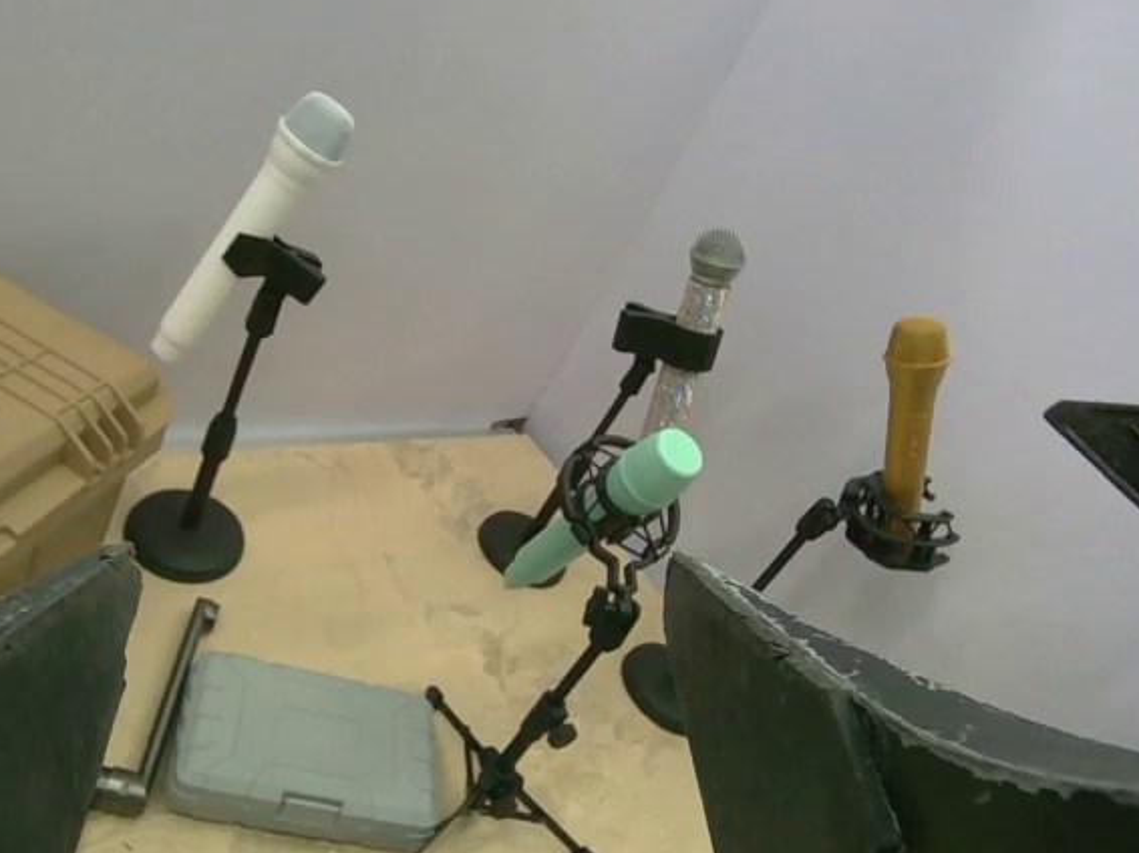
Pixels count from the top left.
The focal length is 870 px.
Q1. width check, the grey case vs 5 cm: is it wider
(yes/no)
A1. Yes

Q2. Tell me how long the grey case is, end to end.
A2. 19.7 cm

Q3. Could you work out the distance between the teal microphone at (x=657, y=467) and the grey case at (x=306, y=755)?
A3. 32.9 cm

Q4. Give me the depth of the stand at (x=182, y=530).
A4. 79.2 cm

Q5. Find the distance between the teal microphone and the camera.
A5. 54.8 cm

